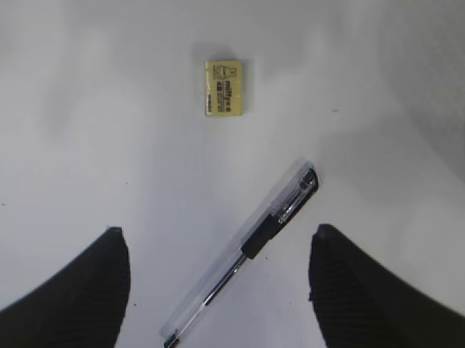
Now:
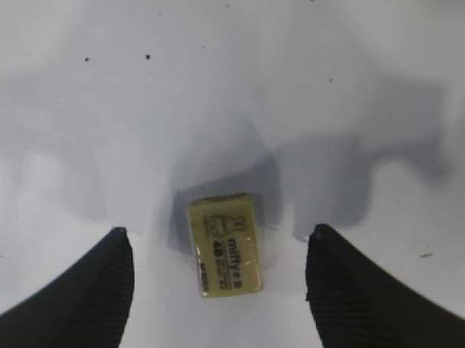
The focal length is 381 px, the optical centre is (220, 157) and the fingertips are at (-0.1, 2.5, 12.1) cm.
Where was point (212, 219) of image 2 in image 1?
[218, 68]
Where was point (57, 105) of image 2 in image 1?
out of view
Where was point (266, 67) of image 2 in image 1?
out of view
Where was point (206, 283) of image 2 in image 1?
[210, 107]
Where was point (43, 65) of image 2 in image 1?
out of view
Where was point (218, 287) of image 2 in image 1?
[216, 110]
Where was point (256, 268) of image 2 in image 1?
[240, 100]
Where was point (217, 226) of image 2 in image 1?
[220, 72]
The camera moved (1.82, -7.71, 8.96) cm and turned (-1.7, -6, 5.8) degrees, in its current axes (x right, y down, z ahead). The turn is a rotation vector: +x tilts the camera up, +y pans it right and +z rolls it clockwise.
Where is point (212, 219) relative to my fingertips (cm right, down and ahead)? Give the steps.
In image 1: (218, 68)
Lens distortion: small
Without the rotation = (218, 68) rotated by (1.7, 6, -5.8) degrees = (248, 54)
Parallax in y = 54 - 219 = -165 px
Pixels from centre = 54 - 157 = -103 px
Depth = (focal length * move down - pixels from centre * move ahead) / parallax = (381 * (-7.71) - (-103) * 8.96) / (-165) = (-2937.51 - (-922.88)) / (-165) = -2014.63 / (-165) = 12.2 cm
Right of the camera = (x - centre x) * depth / focal length = (212 - 220) * 12.2 / 381 = -0.3 cm
Down from the camera = (y - centre y) * depth / focal length = (219 - 157) * 12.2 / 381 = 2.0 cm
From the fingertips = (right, down, depth) - fingertips = (-0.3, 2.0, 12.2) - (-0.1, 2.5, 12.1) = (-0.2, -0.5, 0.1) cm
If I closed now, would that point be between the fingertips? yes
